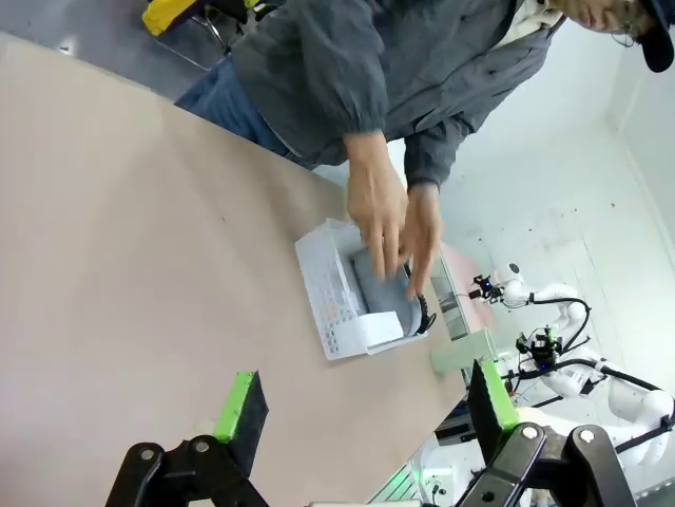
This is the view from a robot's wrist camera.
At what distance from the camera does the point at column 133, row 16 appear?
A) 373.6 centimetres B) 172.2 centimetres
B)
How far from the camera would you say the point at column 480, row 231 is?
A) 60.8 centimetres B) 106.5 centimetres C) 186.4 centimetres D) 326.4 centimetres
D)
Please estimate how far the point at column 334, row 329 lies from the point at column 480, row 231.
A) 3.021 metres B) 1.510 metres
A)
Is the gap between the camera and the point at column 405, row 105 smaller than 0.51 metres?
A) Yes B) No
B)
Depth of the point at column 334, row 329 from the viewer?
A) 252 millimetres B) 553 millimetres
B)
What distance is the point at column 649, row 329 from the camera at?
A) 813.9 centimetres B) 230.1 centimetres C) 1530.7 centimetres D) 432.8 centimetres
B)
